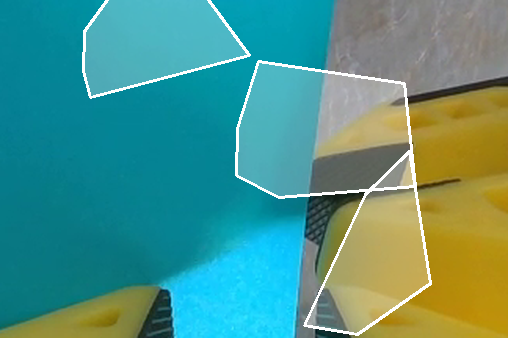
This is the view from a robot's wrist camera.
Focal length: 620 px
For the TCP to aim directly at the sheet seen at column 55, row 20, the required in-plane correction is 24 millimetres to the left and 46 millimetres up.
